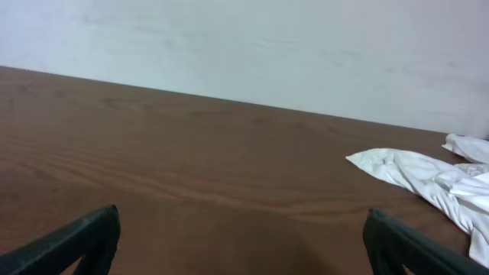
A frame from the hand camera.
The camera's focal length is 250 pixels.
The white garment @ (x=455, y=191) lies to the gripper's right.
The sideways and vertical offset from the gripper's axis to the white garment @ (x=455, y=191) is 31.5 cm to the right and 15.4 cm down.
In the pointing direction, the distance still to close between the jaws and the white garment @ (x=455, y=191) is 22.8 cm.
